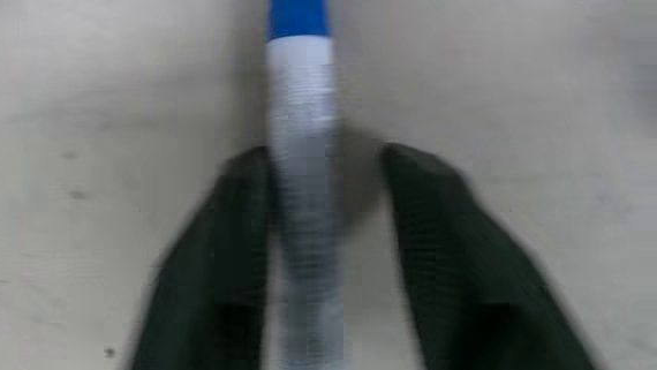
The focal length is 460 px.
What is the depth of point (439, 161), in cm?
8.2
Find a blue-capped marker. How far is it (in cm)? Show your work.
Location: (300, 98)
Opposite edges: (269, 145), (337, 143)
Apparent size = sqrt((337 - 269)^2 + (145 - 143)^2) = 68 px
True size ≈ 1.3 cm
Depth = focal length * true size / apparent size = 460 * 1.3 / 68 = 8.8 cm
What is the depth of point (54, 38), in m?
0.097
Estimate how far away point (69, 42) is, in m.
0.097
